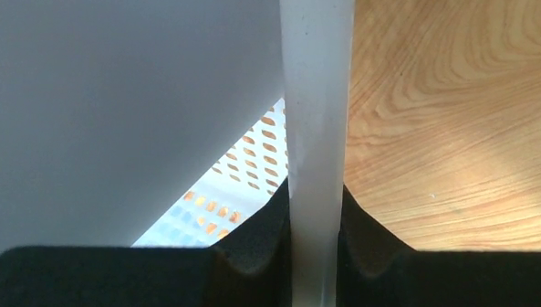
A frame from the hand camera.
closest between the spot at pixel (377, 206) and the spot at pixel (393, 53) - The spot at pixel (393, 53)
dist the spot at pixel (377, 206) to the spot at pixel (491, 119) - 3.4in
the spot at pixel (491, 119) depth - 5.9in
